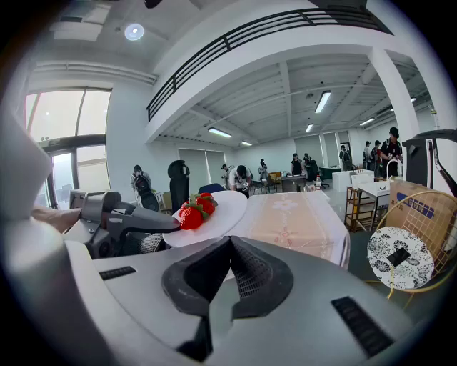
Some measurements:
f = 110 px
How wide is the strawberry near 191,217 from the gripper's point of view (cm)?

Roughly 3.1 centimeters

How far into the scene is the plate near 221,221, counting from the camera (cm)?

Roughly 14.8 centimeters

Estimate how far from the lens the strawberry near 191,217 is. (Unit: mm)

Roughly 149 millimeters

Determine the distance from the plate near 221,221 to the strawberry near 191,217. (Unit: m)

Roughly 0.046 meters

